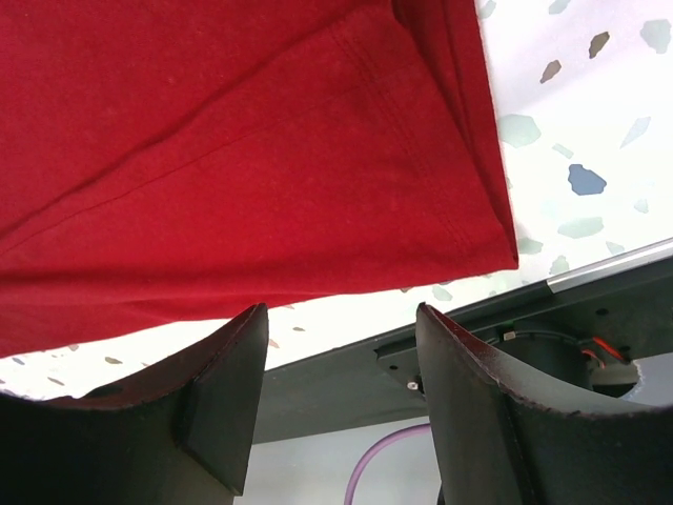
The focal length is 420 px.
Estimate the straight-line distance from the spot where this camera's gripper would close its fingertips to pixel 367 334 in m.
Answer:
0.157

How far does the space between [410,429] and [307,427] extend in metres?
0.120

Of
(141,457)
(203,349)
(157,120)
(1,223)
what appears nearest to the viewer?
(141,457)

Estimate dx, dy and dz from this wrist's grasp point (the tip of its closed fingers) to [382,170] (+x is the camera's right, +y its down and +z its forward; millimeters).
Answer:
(19, -60, 47)

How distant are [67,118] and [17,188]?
7.7 cm

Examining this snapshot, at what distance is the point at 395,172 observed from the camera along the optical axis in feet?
0.641

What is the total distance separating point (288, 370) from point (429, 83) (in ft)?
0.881

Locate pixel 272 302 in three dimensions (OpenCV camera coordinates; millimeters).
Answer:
(-49, 29, 280)

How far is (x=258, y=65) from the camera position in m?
0.171

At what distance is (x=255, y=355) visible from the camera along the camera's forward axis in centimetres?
12.3

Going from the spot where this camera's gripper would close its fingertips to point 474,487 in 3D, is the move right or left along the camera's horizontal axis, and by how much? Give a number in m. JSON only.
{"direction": "right", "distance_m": 0.027}

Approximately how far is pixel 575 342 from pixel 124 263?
0.978 feet

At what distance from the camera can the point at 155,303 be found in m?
0.301

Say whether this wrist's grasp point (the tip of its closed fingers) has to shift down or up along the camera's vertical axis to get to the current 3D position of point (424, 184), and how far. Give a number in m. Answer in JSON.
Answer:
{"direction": "up", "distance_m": 0.053}

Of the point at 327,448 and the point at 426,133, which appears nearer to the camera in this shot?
the point at 426,133

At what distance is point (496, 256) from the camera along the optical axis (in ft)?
0.707

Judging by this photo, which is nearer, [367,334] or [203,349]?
[203,349]

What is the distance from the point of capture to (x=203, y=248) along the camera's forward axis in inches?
10.10

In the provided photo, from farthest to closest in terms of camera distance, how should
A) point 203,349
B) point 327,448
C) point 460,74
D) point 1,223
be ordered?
point 327,448 > point 1,223 > point 460,74 > point 203,349

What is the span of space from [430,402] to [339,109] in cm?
12.4

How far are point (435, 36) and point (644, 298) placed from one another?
0.180 metres

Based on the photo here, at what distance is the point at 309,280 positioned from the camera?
0.256 m

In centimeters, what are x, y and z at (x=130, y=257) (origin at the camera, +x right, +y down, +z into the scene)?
(-14.3, -0.1, 27.4)

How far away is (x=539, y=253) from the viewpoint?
22.1 cm

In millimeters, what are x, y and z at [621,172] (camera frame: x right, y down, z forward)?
(122, -38, 180)

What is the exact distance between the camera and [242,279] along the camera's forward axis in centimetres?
26.7
